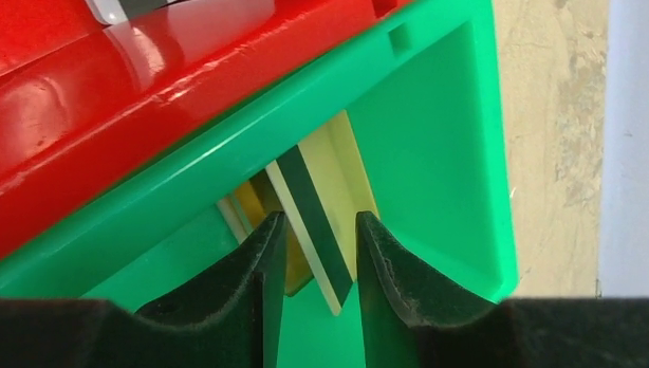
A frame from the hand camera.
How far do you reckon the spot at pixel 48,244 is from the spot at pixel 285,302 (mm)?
132
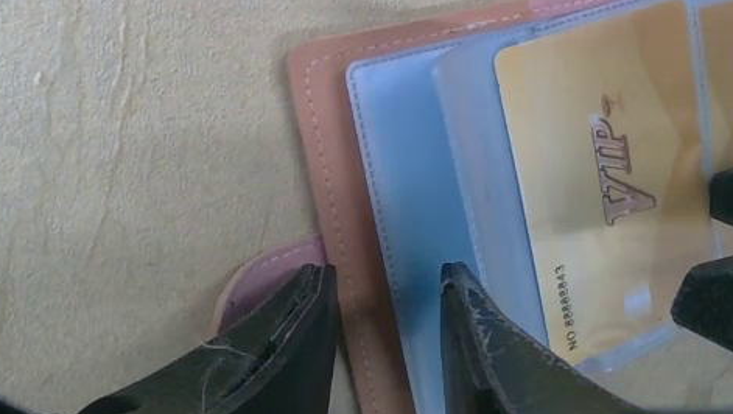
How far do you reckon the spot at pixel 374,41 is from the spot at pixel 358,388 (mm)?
82
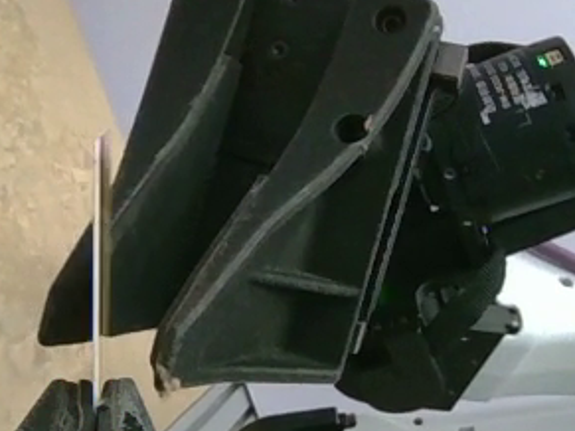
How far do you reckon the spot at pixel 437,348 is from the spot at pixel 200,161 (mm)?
167
